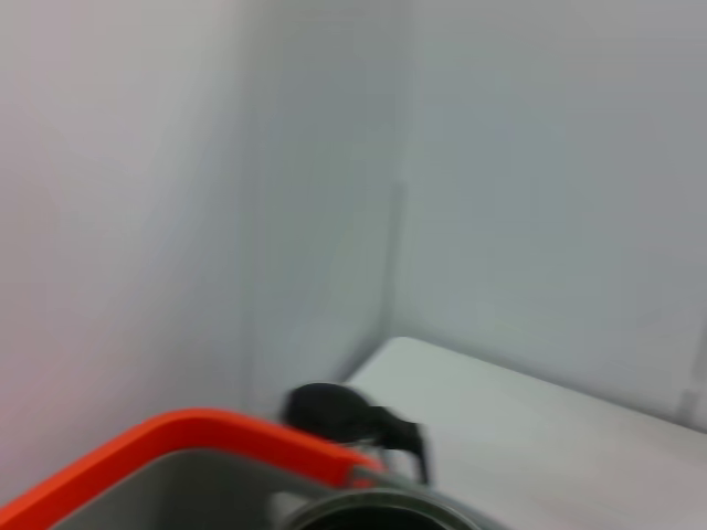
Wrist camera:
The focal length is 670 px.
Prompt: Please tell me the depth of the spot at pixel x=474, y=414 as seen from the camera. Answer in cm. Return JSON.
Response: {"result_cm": 77.2}

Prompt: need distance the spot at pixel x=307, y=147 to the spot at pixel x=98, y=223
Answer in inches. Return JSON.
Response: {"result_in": 10.2}

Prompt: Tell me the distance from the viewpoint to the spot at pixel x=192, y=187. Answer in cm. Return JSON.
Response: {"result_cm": 47.4}

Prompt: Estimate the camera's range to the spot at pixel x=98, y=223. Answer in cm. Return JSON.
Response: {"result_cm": 40.1}

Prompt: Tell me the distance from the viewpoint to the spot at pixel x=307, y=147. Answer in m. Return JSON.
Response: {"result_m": 0.620}

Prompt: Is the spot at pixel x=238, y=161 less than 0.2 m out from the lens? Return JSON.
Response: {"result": false}

